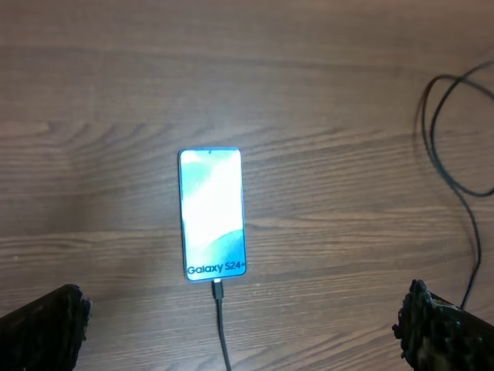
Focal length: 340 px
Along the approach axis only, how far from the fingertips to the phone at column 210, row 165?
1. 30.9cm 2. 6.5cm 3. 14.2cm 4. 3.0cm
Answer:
1.
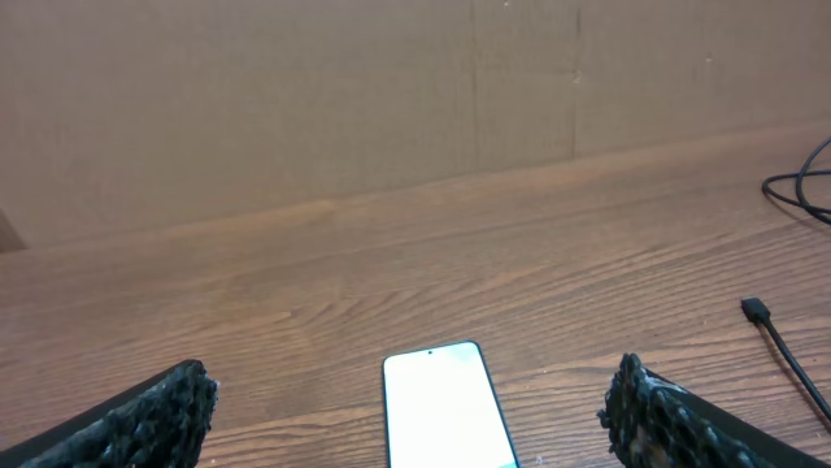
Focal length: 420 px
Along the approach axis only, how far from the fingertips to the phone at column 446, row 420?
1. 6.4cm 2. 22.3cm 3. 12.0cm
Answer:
3.
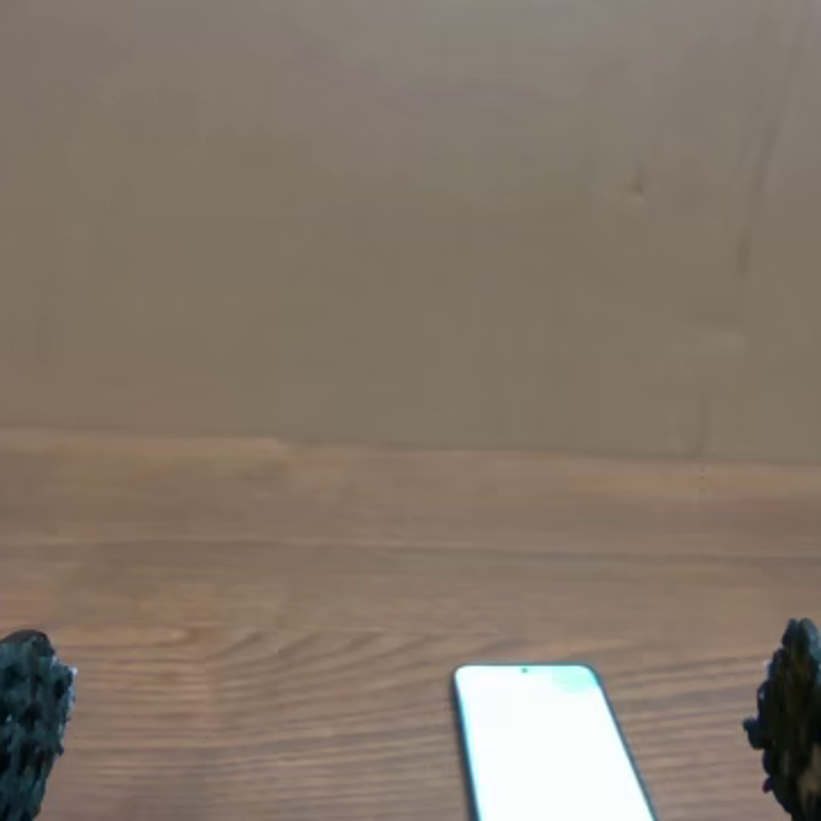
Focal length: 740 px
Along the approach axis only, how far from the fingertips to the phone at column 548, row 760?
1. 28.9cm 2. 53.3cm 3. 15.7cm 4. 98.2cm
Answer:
3.
